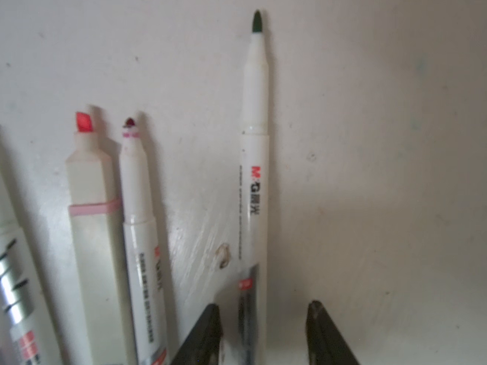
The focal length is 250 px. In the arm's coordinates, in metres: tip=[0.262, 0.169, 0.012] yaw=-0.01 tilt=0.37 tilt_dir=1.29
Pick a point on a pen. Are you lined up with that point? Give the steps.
Pen: pixel (253, 139)
Spot straight below the gripper: (261, 319)
Error right in the picture ≈ -0.003 m
Error up in the picture ≈ 0.064 m
Picture right, in the arm's axes = (cos(yaw), sin(yaw)) = (cos(-0.01), sin(-0.01)) = (1.000, -0.010)
Picture up, in the arm's axes = (-sin(yaw), cos(yaw)) = (0.010, 1.000)
Move = error right · picture right + error up · picture up = -0.003 · (1.000, -0.010) + 0.064 · (0.010, 1.000) = (-0.002, 0.064) m
Target = tip + move = (0.262, 0.169) + (-0.002, 0.064) = (0.260, 0.233) m
Length of the move = √((-0.002)² + 0.064²) = 0.064 m
Lined up (within 0.02 m)? 0.064 ≥ 0.02, so no
